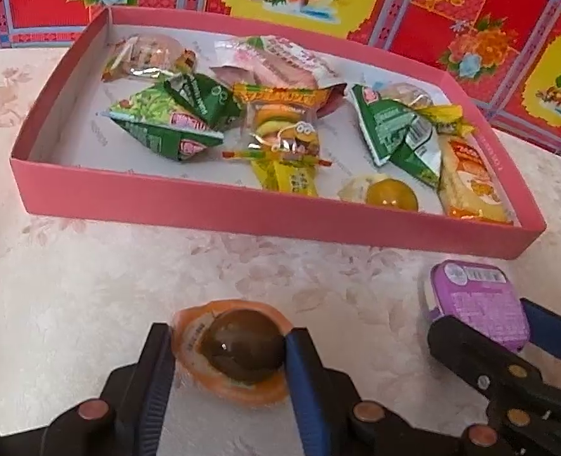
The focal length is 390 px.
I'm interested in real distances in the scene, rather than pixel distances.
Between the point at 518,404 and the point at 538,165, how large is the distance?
1.012ft

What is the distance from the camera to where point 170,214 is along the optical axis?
0.153 meters

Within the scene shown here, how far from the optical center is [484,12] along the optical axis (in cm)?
25.1

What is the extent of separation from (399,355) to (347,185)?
0.297 ft

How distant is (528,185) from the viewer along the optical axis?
0.947ft

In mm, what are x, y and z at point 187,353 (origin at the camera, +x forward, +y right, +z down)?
(112, -28, 39)

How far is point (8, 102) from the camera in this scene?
0.591ft

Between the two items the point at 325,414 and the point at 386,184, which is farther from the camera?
the point at 386,184

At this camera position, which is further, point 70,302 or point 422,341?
point 422,341

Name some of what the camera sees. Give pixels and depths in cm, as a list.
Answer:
- purple tin (476,302): 15.3 cm
- pink box (242,209): 15.4 cm

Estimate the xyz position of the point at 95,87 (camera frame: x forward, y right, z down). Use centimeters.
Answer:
(20.5, -11.0, -8.7)

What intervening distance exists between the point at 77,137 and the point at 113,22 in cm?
11.3

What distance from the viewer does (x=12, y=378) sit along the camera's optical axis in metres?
0.102

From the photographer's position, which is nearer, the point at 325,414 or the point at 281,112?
the point at 325,414

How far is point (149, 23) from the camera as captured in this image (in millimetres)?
236

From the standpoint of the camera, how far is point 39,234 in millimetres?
139

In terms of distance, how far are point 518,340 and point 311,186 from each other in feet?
0.397

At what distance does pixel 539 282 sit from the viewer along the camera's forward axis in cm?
21.3
